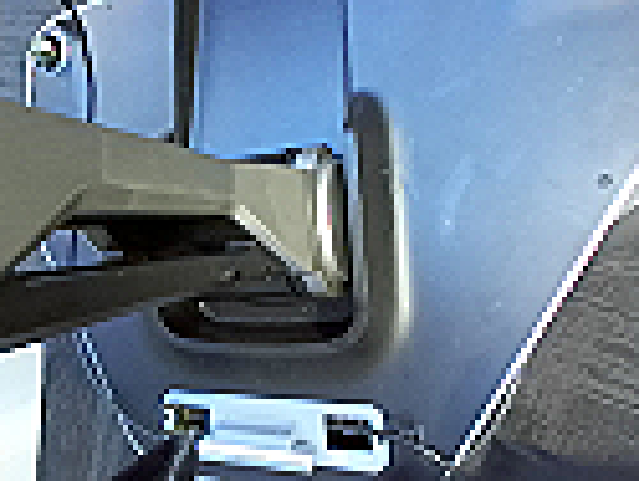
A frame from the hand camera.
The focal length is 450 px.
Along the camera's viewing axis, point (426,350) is 37.7 centimetres out.
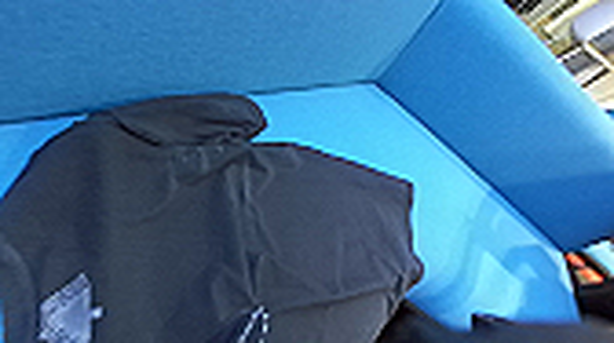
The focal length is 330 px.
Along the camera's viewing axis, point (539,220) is 103.5 centimetres out.
